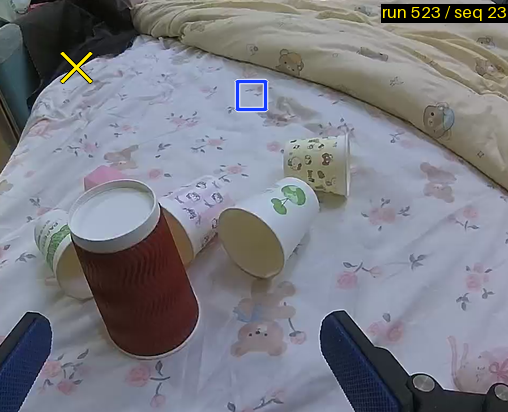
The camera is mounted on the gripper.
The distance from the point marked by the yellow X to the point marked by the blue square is 20.6 in.
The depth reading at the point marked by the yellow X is 28.6 in.
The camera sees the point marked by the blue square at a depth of 21.5 in.
